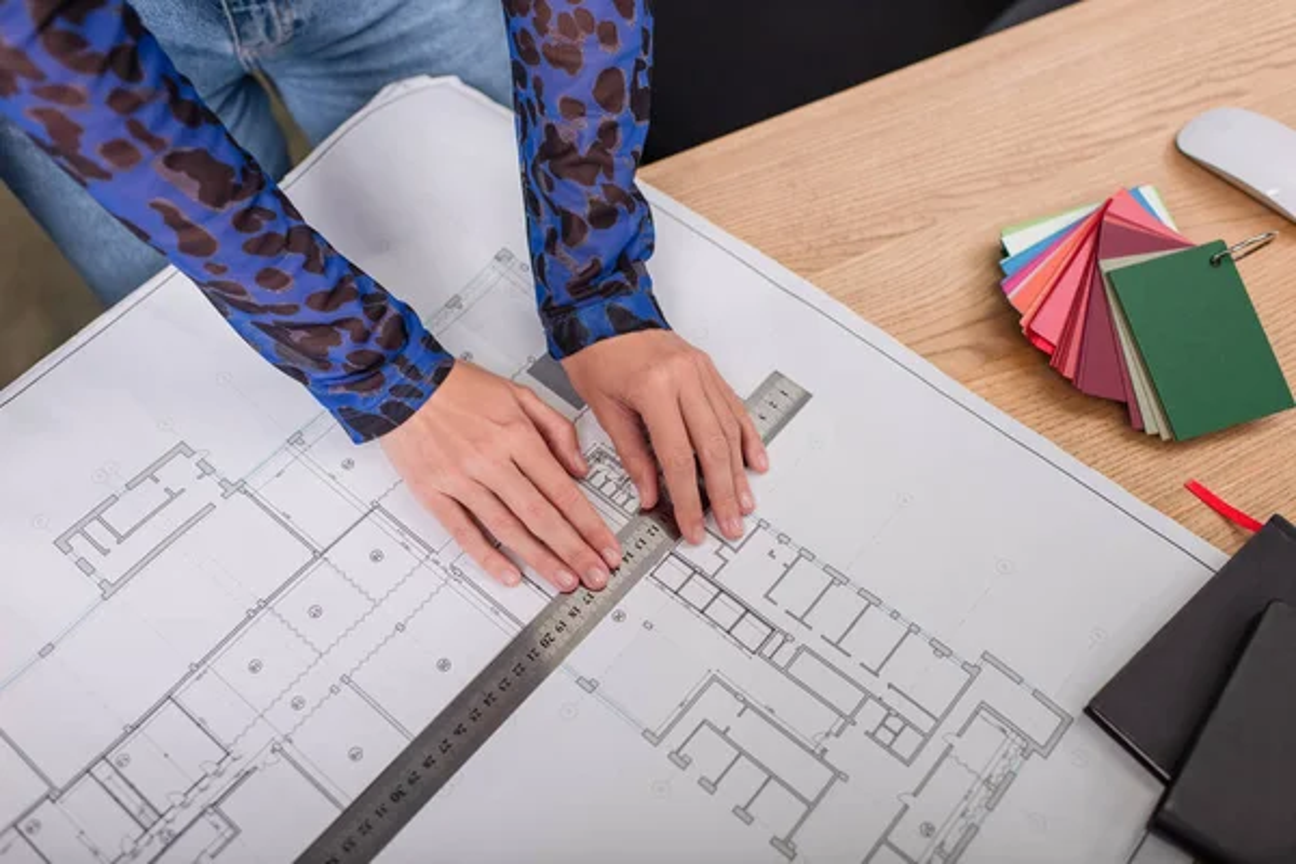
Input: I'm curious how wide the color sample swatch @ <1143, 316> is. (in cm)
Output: about 11.1 cm
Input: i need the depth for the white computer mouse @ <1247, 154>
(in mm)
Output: about 822 mm
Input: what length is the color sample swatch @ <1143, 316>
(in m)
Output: about 0.177 m
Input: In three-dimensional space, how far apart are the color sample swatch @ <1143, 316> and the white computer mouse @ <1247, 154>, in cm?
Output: about 13.9 cm
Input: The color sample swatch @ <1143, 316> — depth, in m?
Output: about 0.769 m
